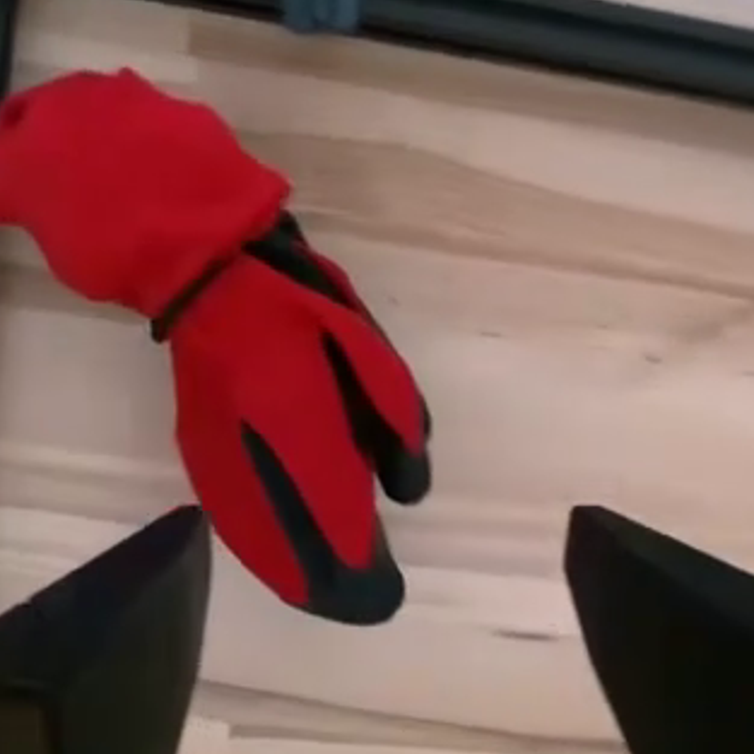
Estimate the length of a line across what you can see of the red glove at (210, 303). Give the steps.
True size ≈ 14.4 cm
Endpoints: (42, 88), (377, 517)
Size in the image = sqrt((377 - 42)^2 + (517 - 88)^2) = 544 px
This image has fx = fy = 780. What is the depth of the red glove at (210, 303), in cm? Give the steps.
Distance = focal length * true size / size in the image = 780 * 14.4 / 544 = 20.6 cm
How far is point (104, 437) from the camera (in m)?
0.268
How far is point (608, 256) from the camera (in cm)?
27.8
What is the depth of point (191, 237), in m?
0.210
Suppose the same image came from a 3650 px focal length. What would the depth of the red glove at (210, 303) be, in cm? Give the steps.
Distance = focal length * true size / size in the image = 3650 * 14.4 / 544 = 96.6 cm
